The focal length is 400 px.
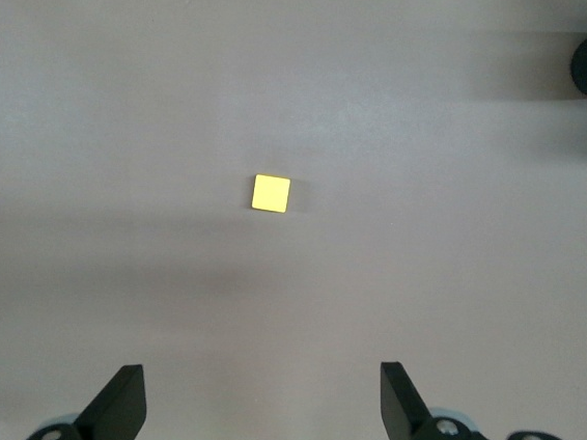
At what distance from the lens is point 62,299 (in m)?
0.651

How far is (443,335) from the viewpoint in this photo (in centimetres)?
67.1

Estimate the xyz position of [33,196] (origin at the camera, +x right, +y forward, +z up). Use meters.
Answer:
(-0.411, 0.626, 0.037)

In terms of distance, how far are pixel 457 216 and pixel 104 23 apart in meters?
0.617

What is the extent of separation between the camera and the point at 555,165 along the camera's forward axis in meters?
0.634

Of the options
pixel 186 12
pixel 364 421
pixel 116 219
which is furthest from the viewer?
pixel 364 421

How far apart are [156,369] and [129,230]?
0.789ft

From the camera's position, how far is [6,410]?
67.7 cm

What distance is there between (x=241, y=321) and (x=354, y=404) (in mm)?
244

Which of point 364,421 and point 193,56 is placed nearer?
point 193,56

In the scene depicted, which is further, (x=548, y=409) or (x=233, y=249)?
(x=548, y=409)

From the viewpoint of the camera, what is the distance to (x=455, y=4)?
1.959 feet

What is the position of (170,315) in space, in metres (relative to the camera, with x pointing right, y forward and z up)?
(-0.203, 0.658, -0.159)

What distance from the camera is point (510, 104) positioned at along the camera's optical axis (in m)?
0.619

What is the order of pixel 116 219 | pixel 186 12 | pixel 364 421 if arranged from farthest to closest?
pixel 364 421, pixel 116 219, pixel 186 12

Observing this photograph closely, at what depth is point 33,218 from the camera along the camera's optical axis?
63.1 cm

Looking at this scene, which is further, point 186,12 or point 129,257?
point 129,257

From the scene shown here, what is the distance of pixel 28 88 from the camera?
0.602 metres

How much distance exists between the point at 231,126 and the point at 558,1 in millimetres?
521

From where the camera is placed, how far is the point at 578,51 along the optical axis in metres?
0.603

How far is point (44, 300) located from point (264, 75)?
0.510m

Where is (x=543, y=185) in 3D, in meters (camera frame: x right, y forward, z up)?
(0.398, 0.638, 0.055)

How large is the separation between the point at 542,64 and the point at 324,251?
1.441 feet
